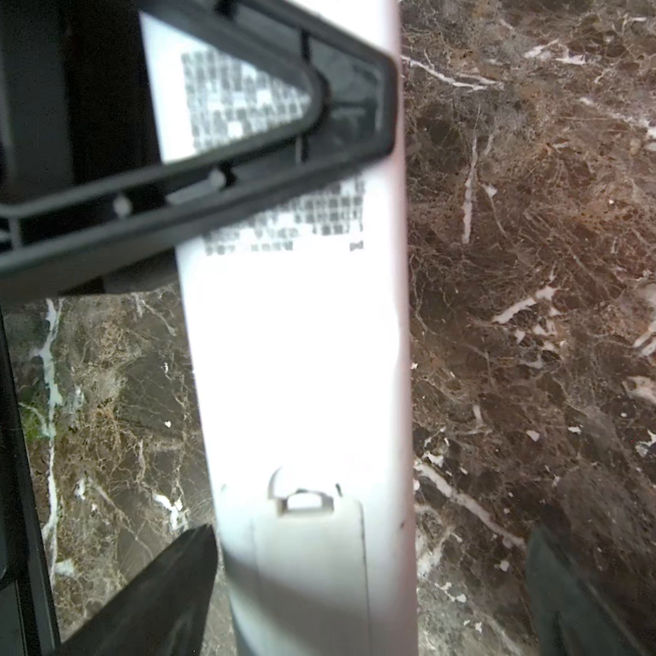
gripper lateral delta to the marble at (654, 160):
18 cm right
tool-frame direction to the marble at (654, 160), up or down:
up
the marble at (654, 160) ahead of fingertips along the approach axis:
19 cm
